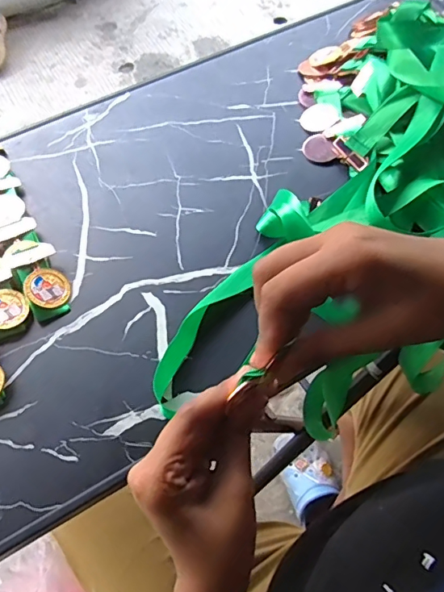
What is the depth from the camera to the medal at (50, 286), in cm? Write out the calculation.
Edges: (23, 288), (71, 288)
Actual span parallel to the image plane ~ 4.2 cm
Apparent span = 71 - 23 = 48 px
Focal length ~ 480 px
Distance from the camera = focal length * actual span / apparent span = 480 * 4.2 / 48 = 42.0 cm
